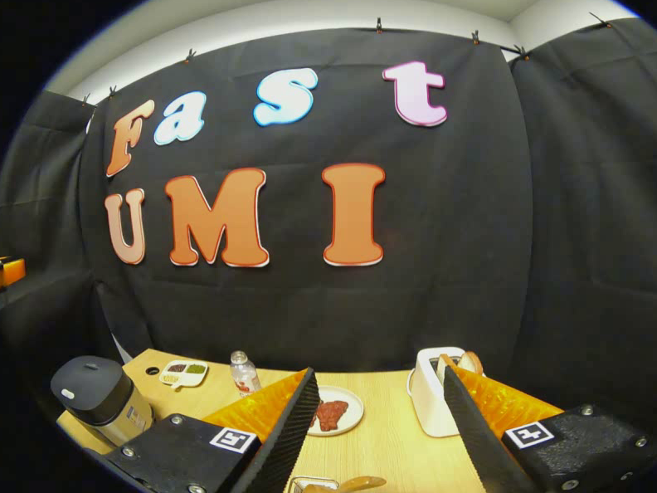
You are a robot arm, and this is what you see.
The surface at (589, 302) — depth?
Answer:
~42.1 centimetres.
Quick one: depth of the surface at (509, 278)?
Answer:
~66.4 centimetres.
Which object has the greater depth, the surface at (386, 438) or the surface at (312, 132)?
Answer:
The surface at (312, 132).
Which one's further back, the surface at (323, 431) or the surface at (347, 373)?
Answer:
The surface at (347, 373).
